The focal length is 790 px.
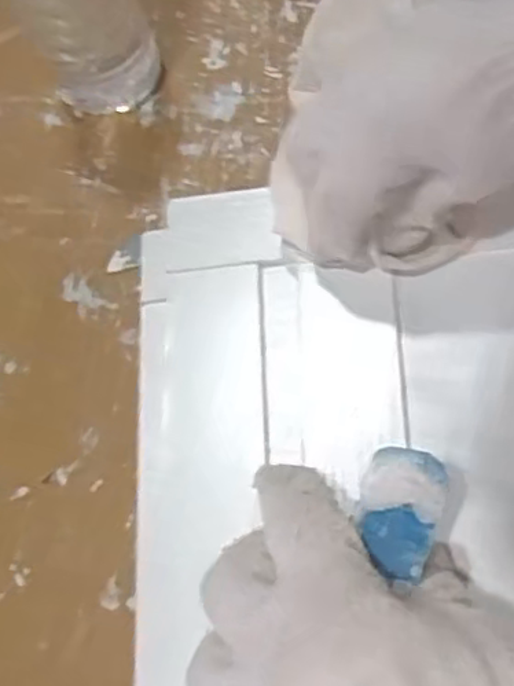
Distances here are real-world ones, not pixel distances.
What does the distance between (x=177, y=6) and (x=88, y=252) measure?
175 millimetres

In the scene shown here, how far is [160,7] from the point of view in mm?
486

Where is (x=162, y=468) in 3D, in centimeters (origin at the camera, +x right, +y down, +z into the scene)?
(-3.5, 4.9, 32.6)

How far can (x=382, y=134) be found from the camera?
0.813ft

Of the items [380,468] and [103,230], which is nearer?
[380,468]

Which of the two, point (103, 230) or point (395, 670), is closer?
point (395, 670)

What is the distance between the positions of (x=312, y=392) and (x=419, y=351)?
0.04 metres

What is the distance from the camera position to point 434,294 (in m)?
0.30

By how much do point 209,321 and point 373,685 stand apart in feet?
0.59

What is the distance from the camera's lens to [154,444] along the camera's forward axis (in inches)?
13.08

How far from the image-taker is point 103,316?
15.85 inches

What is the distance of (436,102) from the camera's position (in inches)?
9.47

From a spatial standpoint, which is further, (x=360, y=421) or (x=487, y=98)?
(x=360, y=421)

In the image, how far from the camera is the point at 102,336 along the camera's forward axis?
399 millimetres

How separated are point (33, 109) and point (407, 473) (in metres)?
0.34

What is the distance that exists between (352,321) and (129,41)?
21.3cm

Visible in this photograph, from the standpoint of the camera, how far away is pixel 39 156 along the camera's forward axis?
1.495 feet

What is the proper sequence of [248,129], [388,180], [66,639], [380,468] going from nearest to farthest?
[380,468], [388,180], [66,639], [248,129]

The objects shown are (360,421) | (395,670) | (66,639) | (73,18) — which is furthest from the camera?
(73,18)

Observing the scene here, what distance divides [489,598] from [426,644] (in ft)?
0.25

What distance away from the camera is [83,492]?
367 mm

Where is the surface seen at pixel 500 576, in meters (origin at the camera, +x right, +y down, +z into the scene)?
(0.082, 0.078, 0.260)

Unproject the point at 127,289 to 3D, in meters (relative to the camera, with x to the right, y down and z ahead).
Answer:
(-0.062, -0.027, 0.406)
